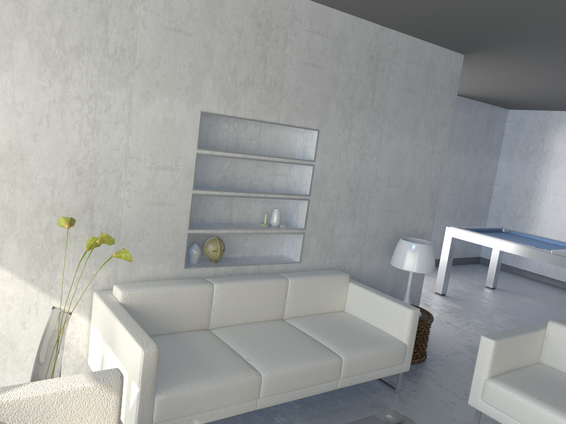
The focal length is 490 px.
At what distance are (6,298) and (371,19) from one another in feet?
9.62

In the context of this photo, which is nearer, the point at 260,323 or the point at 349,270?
the point at 260,323

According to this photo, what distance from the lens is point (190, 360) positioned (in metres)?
2.53

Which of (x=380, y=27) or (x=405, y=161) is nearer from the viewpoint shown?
(x=380, y=27)

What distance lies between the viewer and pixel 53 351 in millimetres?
2248

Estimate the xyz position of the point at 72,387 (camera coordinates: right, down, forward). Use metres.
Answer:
(-0.76, 0.64, 1.78)

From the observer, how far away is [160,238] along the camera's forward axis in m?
2.97

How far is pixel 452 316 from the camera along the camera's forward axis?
5.08 metres

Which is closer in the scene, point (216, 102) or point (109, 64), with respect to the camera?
point (109, 64)

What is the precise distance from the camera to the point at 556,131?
7.09 m

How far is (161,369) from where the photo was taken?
2.41 meters

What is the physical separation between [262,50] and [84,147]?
1.25 m

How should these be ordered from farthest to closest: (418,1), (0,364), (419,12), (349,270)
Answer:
(349,270) → (419,12) → (418,1) → (0,364)

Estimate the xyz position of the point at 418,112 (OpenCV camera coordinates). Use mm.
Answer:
(1127, -824, 4072)

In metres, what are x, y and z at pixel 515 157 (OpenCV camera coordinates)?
(3.60, -0.85, 7.57)

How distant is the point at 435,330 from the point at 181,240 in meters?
2.74

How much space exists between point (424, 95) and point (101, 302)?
2.96 m

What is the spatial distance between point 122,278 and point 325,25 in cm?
213

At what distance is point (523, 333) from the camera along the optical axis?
3.01m

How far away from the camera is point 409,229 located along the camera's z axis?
4.30 metres

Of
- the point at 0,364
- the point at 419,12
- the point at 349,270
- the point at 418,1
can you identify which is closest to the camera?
the point at 0,364

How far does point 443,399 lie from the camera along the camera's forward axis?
3276 millimetres

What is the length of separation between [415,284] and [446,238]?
1.48 m
